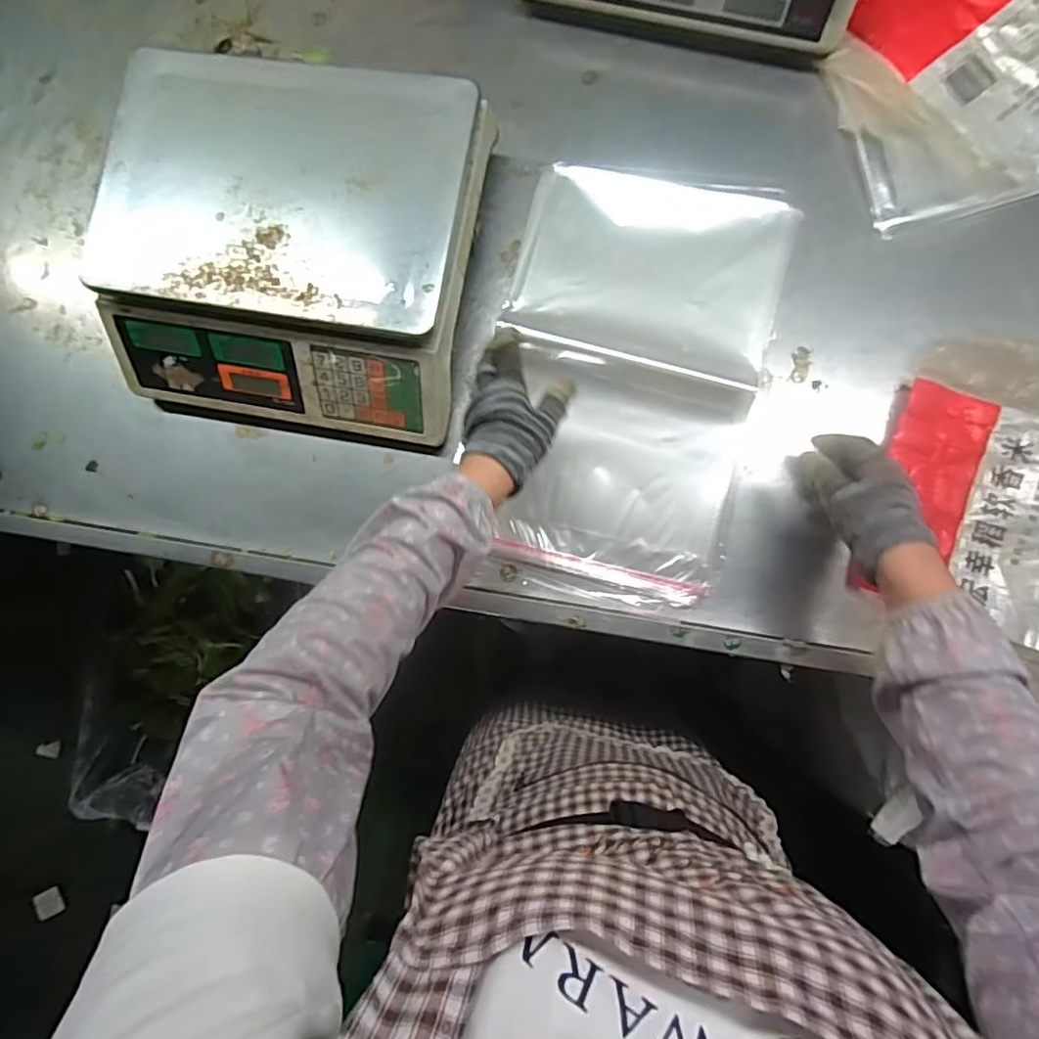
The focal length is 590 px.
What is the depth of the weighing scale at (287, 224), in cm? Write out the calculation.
Edge pixels: (92, 211), (467, 269)
Physical size ≈ 35.8 cm
Apparent size = √((467 − 92)² + (269 − 211)²) = 379 px
Depth = focal length × physical size / apparent size = 590 × 35.8 / 379 = 55.7 cm
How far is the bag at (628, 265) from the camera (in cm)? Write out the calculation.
Edge pixels: (519, 249), (779, 296)
Physical size ≈ 25.6 cm
Apparent size = √((779 − 519)² + (296 − 249)²) = 264 px
Depth = focal length × physical size / apparent size = 590 × 25.6 / 264 = 57.2 cm
